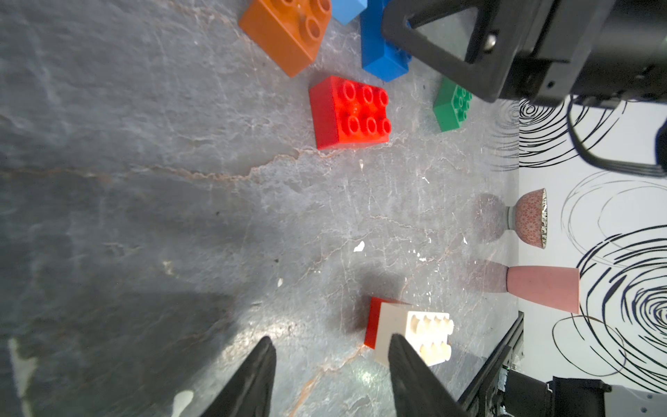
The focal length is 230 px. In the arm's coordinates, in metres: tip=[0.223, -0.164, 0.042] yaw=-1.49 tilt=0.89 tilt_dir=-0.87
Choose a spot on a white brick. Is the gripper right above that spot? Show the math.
White brick: at (422, 332)
Where the gripper would land: (283, 316)
Error right in the image ~ 0.071 m
Error up in the image ~ -0.018 m
Image right, in the arm's axes = (cos(yaw), sin(yaw)) = (cos(-1.49), sin(-1.49)) = (0.081, -0.997)
Image up, in the arm's axes = (-sin(yaw), cos(yaw)) = (0.997, 0.081)
Move = error right * image right + error up * image up = 0.071 * (0.081, -0.997) + (-0.018) * (0.997, 0.081) = (-0.012, -0.072) m
Goal = tip + move = (0.223, -0.164) + (-0.012, -0.072) = (0.211, -0.236) m
Length of the move = sqrt((-0.012)**2 + (-0.072)**2) = 0.073 m
Lined up (within 0.02 m)? 0.073 >= 0.02, so no
